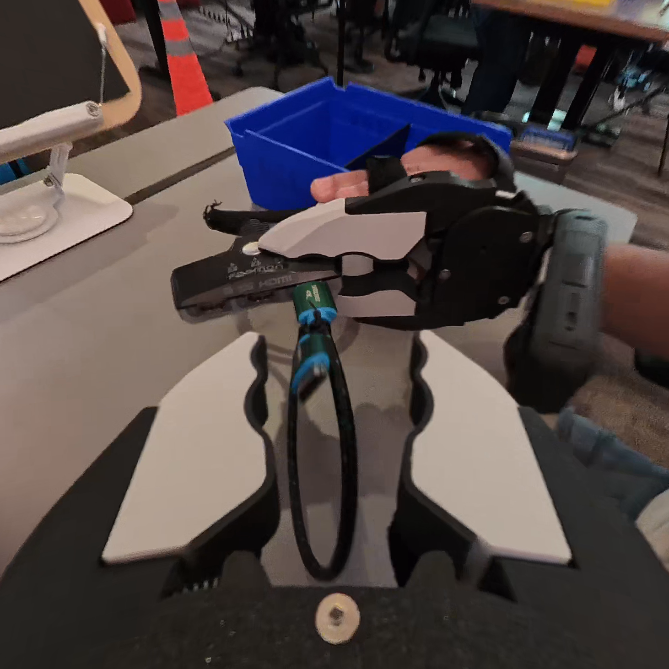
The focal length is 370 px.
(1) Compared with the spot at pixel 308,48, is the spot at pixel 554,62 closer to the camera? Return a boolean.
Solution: True
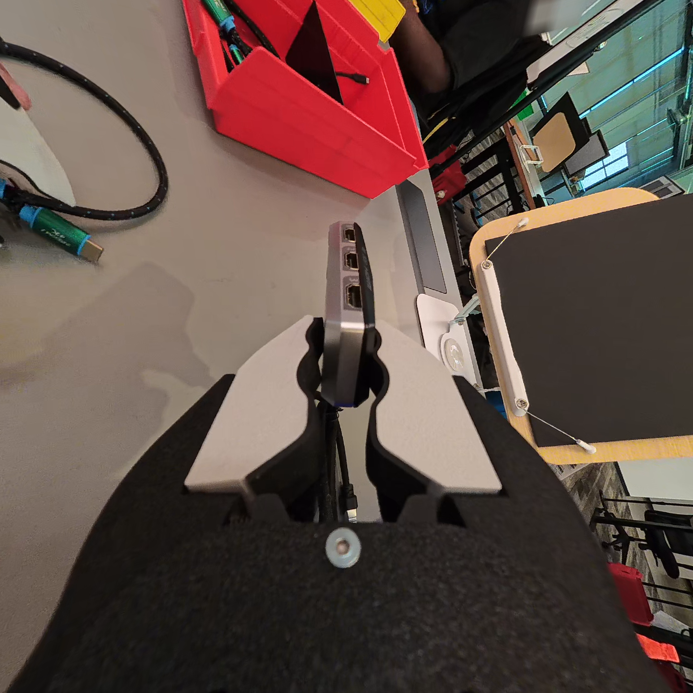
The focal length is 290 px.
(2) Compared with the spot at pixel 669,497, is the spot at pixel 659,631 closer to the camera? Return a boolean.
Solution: True
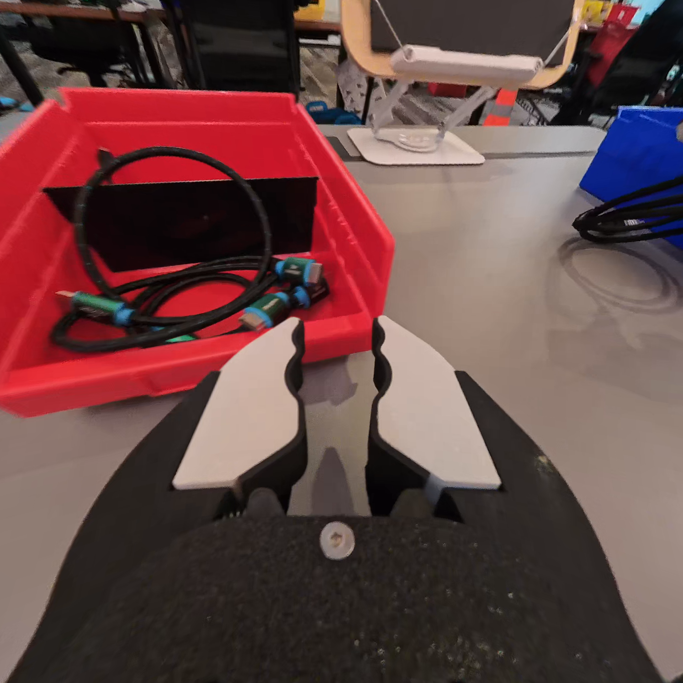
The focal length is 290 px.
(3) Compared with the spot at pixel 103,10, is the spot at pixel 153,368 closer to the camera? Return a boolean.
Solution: True
